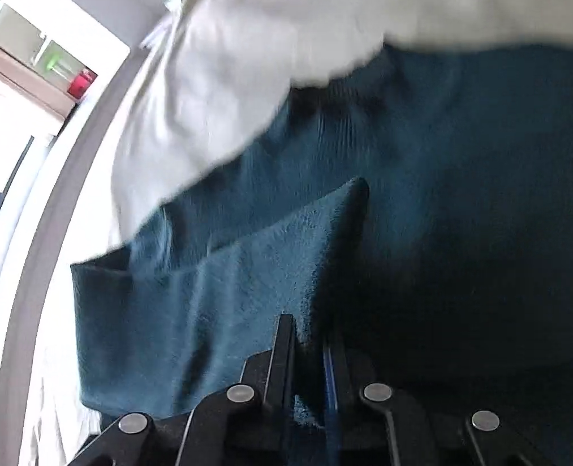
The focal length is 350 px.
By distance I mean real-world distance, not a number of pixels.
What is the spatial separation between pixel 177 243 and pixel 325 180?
145mm

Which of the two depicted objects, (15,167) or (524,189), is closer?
(524,189)

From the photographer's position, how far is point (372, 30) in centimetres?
32.9

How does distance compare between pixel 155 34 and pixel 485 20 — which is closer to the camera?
pixel 485 20

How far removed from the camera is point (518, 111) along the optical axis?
0.190m

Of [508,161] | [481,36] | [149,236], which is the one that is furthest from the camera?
[149,236]

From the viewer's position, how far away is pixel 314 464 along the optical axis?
171mm

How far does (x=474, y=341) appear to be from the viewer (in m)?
0.157

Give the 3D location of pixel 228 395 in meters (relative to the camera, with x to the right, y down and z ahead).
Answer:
(-0.014, 0.038, 0.075)

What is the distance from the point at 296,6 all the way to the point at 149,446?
576 millimetres

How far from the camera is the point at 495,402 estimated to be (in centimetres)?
13.7

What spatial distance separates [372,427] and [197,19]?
96.9cm

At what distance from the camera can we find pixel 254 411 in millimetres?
74

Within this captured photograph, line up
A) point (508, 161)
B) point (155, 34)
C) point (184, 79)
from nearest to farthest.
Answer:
point (508, 161) < point (184, 79) < point (155, 34)

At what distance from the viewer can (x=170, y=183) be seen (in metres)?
0.417

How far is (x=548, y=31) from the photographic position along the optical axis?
0.200 meters

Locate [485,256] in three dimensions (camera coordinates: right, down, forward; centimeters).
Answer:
(10.9, 1.2, 17.2)

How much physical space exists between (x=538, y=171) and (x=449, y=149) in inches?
2.47

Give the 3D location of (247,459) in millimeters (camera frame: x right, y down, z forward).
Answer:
(-9, 48, 64)

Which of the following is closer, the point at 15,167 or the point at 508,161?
the point at 508,161

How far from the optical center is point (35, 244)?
3.924 ft

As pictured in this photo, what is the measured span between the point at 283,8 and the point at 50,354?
2.233ft

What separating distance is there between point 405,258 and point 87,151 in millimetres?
1613
